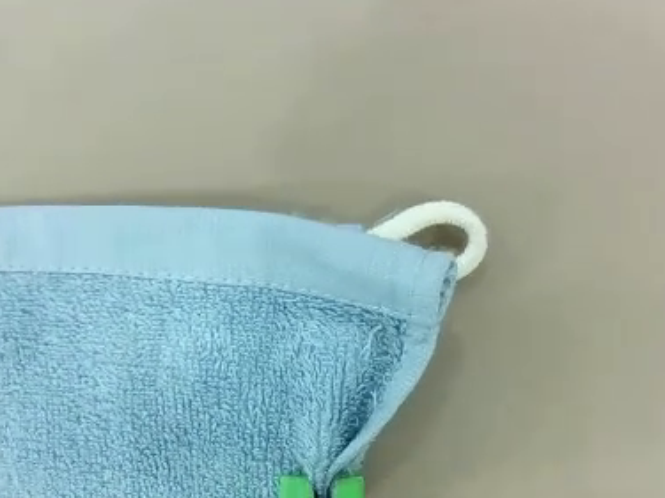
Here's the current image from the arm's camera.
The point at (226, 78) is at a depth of 16.3 cm.
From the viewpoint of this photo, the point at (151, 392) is 14.3 cm away.
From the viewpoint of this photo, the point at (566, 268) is 16.3 cm away.
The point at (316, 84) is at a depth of 16.2 cm.
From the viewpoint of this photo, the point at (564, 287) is 16.3 cm away.
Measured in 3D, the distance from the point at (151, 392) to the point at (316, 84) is 8.7 cm.
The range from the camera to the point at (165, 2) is 16.2 cm.
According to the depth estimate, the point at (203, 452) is 14.2 cm from the camera.
